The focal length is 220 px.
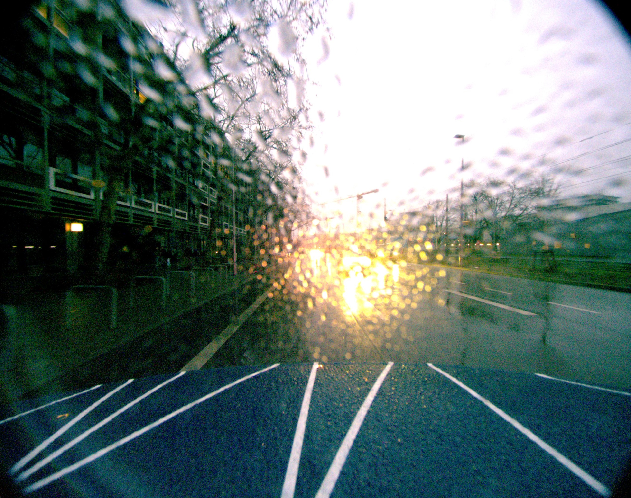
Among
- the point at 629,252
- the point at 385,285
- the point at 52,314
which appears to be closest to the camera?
the point at 52,314

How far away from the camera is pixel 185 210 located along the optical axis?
87.9ft

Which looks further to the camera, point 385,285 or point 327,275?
point 327,275

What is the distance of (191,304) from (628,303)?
40.5ft

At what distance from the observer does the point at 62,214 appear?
37.4 feet

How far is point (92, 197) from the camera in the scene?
13.0m

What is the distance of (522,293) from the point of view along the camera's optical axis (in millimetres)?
7282

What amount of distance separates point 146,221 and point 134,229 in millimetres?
2363

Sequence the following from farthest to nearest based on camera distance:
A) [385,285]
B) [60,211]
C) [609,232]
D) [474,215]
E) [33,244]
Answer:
[474,215] > [609,232] > [33,244] > [60,211] > [385,285]

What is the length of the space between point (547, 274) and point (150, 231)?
27.9 metres

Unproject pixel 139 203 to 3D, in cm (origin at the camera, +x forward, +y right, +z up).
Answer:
(1783, -1428, 386)

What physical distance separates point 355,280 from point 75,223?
17.3 meters

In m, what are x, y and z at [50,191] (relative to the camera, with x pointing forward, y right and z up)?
(10.87, -13.05, 2.93)

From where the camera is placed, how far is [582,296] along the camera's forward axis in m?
6.67

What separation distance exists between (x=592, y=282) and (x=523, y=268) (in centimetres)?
620

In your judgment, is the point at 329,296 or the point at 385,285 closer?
the point at 329,296

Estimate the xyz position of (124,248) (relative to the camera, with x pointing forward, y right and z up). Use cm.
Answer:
(2017, -1753, 27)

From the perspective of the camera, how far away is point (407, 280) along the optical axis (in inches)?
417

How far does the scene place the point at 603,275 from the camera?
9811 mm

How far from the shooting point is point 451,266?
1560cm

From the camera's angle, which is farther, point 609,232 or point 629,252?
point 609,232

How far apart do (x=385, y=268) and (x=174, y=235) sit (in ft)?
73.7

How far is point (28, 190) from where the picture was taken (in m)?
9.97
